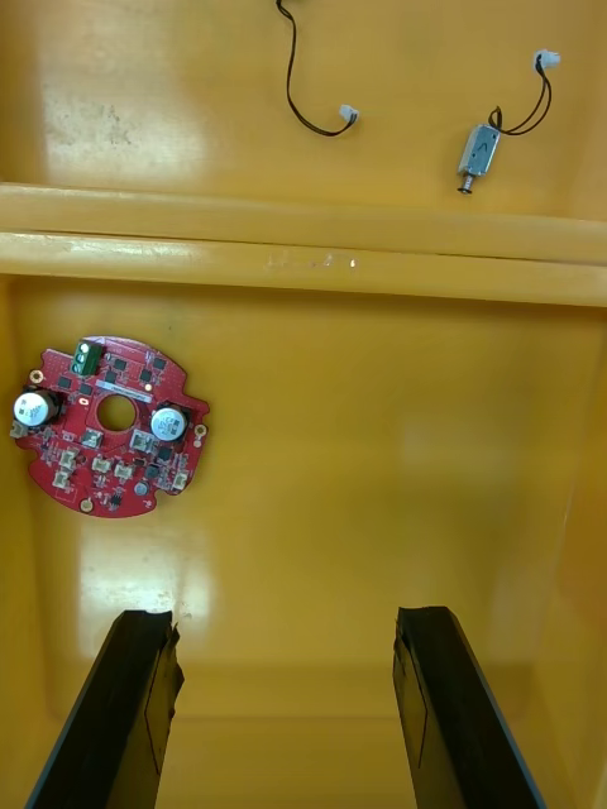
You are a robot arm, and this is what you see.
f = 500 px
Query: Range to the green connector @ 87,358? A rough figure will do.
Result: 24 centimeters.
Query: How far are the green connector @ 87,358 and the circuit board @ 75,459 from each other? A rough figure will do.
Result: 5 centimeters.
